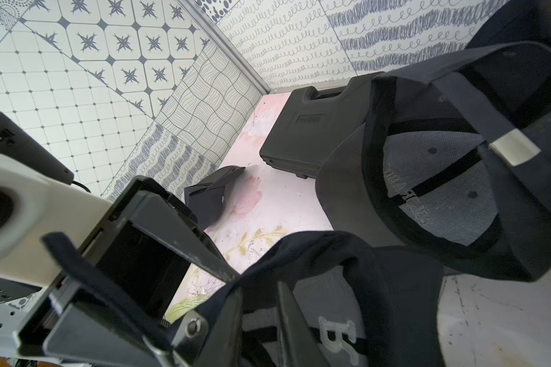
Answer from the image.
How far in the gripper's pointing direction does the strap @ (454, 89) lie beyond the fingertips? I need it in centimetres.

12.0 cm

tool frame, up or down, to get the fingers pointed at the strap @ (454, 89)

up

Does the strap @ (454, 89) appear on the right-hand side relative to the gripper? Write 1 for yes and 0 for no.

1

